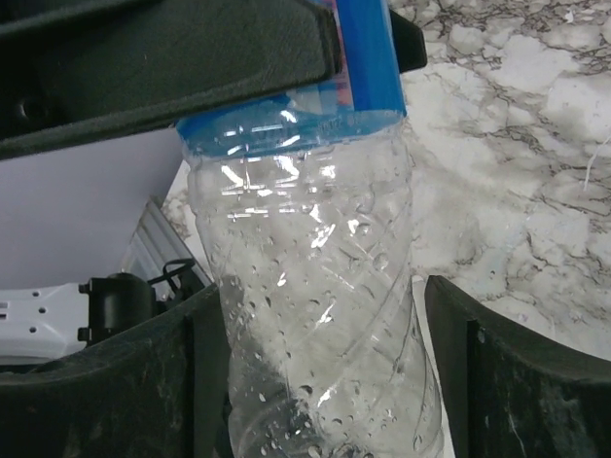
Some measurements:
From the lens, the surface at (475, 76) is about 33.8 cm away.
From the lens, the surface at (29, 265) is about 69.3 cm away.
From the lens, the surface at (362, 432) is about 10.6 cm away.
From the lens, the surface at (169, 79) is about 9.0 cm away.
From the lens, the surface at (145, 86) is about 9.3 cm away.
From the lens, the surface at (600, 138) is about 26.0 cm away.
